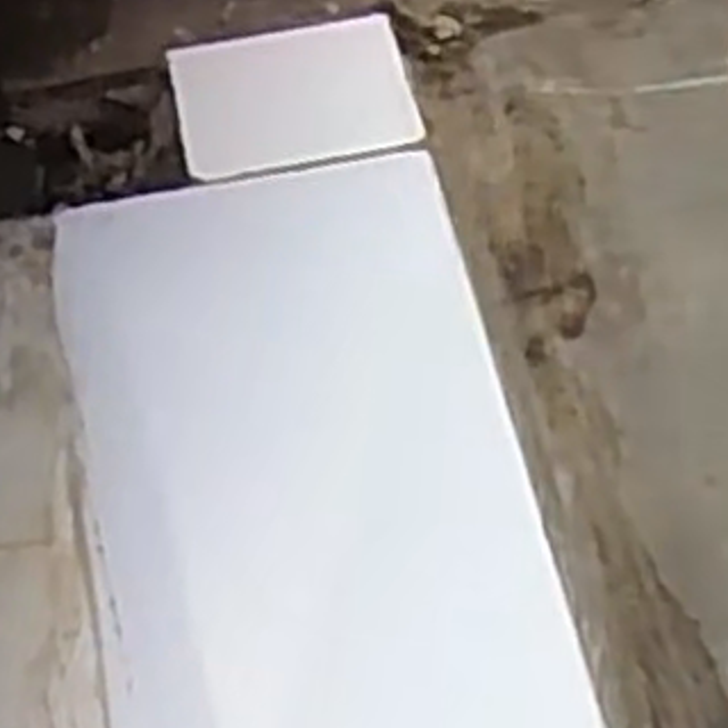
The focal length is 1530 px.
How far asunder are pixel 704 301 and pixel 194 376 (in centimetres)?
52.1

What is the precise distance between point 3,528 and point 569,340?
25.7 cm

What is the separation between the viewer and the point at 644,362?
670mm

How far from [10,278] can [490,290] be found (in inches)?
8.64

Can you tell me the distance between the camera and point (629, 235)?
2.330 ft

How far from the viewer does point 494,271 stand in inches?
27.62

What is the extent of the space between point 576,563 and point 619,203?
0.19 m

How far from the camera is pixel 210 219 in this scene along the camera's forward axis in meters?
1.09

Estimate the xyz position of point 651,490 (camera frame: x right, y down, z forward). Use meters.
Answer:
(0.119, 0.052, 0.630)

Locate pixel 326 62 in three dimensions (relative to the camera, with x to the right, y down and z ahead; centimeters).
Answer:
(-1.9, -15.3, 77.7)

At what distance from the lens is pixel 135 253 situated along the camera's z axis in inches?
42.23

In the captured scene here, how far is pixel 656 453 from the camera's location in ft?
2.10

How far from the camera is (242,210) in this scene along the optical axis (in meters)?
1.09

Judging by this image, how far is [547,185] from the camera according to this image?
728 millimetres

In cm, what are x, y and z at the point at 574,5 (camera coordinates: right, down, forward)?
(11.3, -19.1, 81.7)

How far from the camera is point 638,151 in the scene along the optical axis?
0.74 metres

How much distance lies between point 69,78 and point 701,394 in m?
0.38
